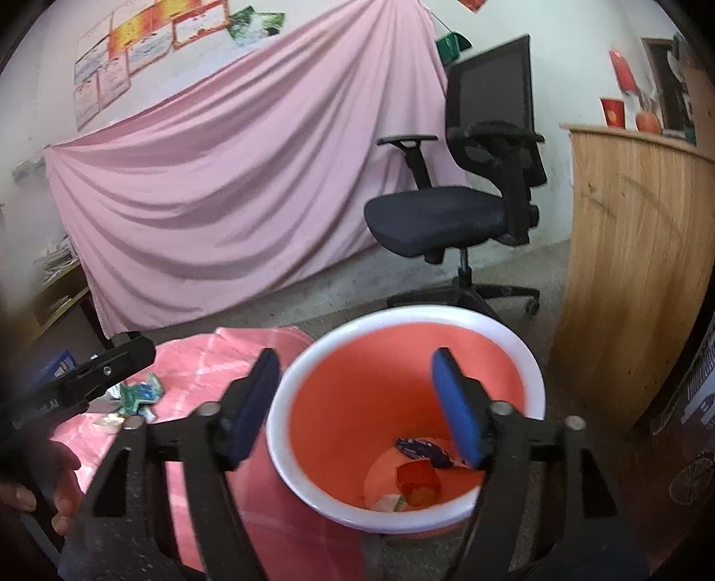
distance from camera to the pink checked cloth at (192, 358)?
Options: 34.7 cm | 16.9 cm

34.7 cm

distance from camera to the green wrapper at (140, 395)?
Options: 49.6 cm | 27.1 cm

27.1 cm

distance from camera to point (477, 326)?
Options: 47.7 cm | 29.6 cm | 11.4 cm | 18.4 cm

29.6 cm

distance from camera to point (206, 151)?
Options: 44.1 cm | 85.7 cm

85.7 cm

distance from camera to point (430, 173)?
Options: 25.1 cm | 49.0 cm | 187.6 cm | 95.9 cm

95.9 cm

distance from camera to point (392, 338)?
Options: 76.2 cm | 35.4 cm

35.4 cm

